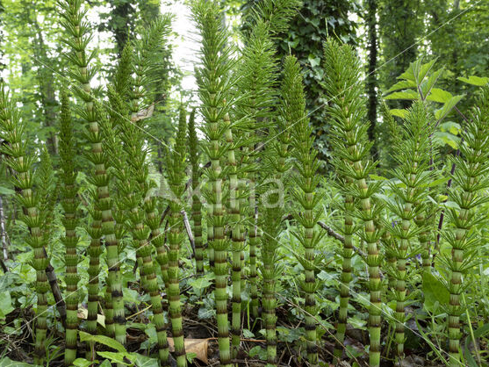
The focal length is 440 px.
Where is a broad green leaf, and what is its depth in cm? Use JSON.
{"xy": [103, 341], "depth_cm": 48.0}
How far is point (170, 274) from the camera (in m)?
0.49
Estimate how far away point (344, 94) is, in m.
0.48
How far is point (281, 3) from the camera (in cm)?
59.3
